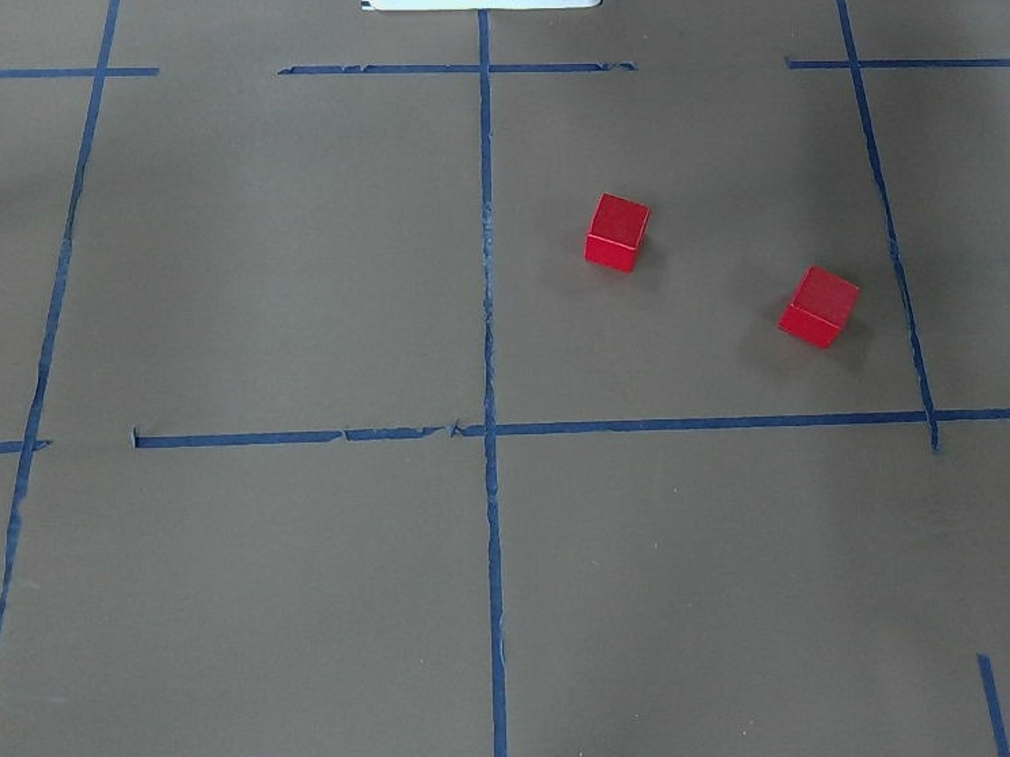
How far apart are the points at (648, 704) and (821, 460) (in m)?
0.26
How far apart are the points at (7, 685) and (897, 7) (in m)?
1.09
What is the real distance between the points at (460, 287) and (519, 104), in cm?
22.2
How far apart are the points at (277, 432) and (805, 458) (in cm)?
46.8
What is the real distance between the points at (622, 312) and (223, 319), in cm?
37.1
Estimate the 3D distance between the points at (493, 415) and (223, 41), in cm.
50.9
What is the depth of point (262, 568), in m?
0.78
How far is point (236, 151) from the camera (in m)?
0.94
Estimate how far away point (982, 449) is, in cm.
84.8
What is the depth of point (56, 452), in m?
0.81
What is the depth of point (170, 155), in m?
0.93
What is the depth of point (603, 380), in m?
0.86
